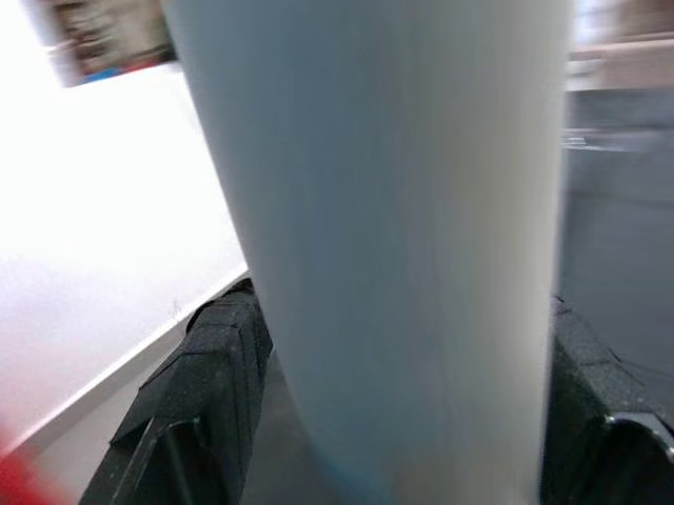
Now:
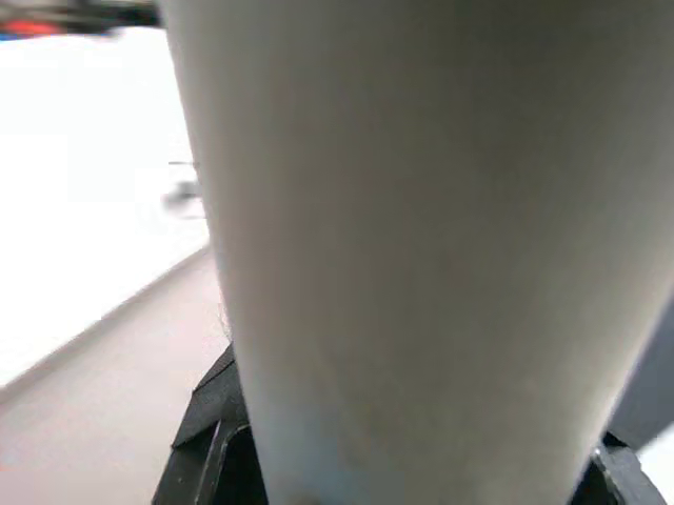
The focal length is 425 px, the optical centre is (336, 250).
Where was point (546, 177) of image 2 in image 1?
out of view
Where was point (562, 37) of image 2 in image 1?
out of view
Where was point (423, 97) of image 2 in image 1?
out of view
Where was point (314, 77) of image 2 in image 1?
out of view
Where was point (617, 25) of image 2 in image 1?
out of view
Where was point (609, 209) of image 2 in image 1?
out of view
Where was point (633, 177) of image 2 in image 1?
out of view
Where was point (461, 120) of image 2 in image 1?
out of view
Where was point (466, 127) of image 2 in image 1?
out of view
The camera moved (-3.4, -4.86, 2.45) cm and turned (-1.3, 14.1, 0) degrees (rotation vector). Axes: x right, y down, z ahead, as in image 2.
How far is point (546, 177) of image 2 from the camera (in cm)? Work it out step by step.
Same point in image 1: out of view, so can't triangulate
Estimated depth ≈ 4.0 cm
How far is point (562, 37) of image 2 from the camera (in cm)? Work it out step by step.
Same point in image 1: out of view, so can't triangulate
Estimated depth ≈ 3.6 cm
